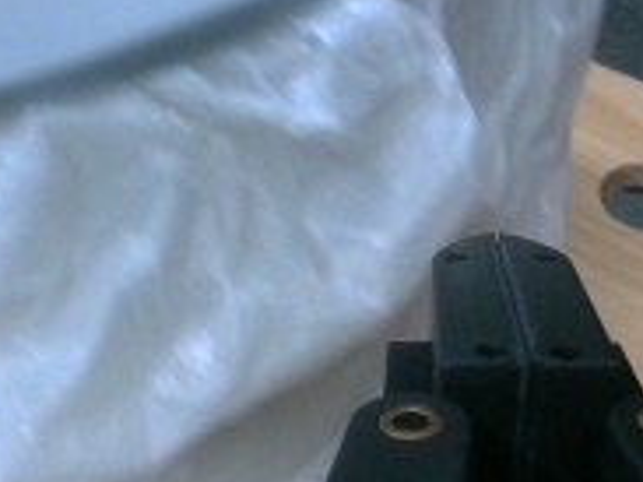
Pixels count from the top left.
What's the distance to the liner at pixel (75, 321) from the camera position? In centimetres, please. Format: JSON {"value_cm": 10.9}
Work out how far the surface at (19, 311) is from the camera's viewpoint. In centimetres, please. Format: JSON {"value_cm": 10.9}
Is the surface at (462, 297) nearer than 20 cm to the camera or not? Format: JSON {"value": true}
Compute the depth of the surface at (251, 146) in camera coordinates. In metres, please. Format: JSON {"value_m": 0.107}
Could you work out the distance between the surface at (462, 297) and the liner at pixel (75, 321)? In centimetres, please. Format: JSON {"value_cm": 5.4}
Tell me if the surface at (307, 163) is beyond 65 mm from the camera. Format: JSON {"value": true}
